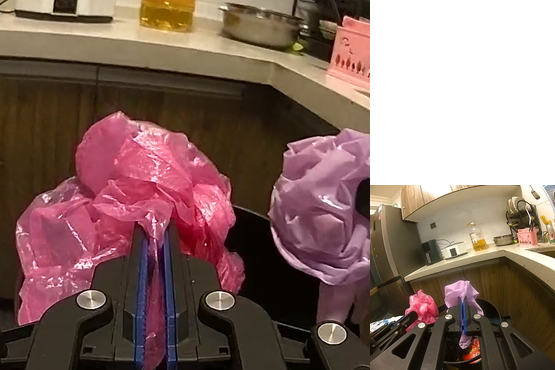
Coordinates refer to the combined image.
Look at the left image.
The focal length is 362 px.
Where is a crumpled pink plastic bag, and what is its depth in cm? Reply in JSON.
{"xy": [137, 192], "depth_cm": 12.6}
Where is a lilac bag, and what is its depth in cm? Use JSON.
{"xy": [333, 210], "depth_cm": 14.8}
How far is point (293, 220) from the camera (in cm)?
16.3
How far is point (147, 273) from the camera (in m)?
0.095
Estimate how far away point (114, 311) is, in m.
0.079
